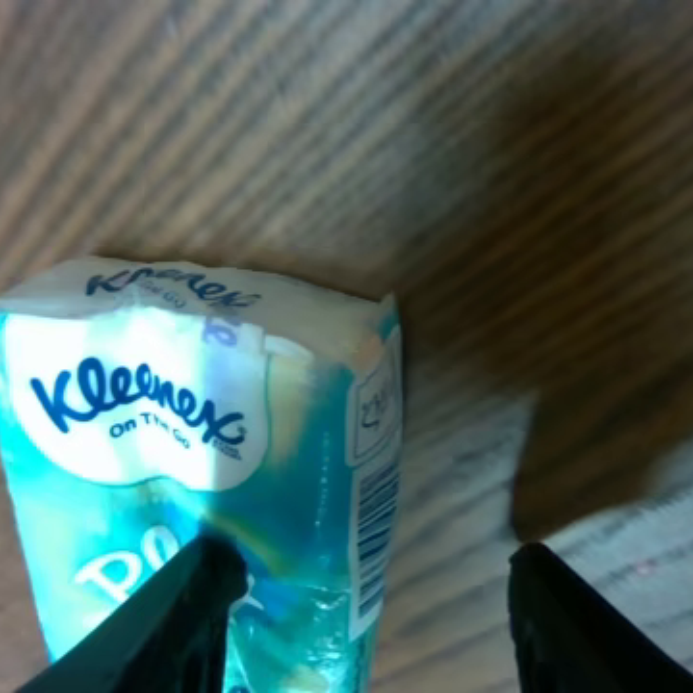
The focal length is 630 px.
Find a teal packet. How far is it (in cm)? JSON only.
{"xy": [191, 384], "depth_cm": 7.9}
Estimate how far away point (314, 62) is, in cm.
8.0
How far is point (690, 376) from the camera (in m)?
0.086
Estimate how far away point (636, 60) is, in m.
0.072
